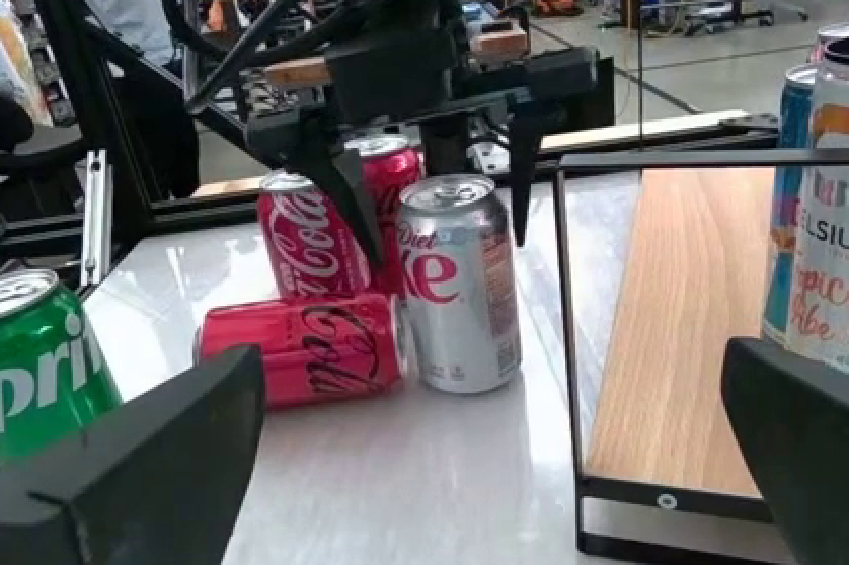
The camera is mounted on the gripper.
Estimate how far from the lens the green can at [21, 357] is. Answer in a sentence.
The depth of the green can at [21, 357] is 31.2 centimetres.

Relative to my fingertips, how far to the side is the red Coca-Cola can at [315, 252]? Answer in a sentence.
With respect to the gripper tips, the lateral displacement of the red Coca-Cola can at [315, 252] is 8.5 centimetres to the left.

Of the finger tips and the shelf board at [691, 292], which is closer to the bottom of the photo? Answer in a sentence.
The finger tips are closer to the bottom edge than the shelf board at [691, 292].

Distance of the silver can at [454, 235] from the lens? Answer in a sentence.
In this image, the depth of the silver can at [454, 235] is roughly 35.8 centimetres.

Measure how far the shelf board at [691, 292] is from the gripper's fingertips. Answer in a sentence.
The gap from the gripper tips to the shelf board at [691, 292] is around 31.7 centimetres.

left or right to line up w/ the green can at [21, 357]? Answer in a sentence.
Compared with the jaws, the green can at [21, 357] is off to the left.

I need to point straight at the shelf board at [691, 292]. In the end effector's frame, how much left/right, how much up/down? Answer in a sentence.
To line the gripper up with the shelf board at [691, 292] in its own frame, it should move 14.4 centimetres to the right and 9.3 centimetres down.

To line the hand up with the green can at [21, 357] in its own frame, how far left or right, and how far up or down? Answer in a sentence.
To line the gripper up with the green can at [21, 357] in its own frame, it should move 20.5 centimetres to the left and 9.2 centimetres down.

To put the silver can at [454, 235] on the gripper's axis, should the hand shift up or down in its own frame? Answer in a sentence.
In the gripper frame, pointing straight at the silver can at [454, 235] requires the gripper to move down.

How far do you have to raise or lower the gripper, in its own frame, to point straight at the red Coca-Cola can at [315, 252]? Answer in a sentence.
The up/down move of the end effector in its own frame that lines it up with the red Coca-Cola can at [315, 252] is 8.3 centimetres down.

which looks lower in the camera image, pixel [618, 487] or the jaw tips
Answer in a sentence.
Pixel [618, 487] is lower in the camera image.

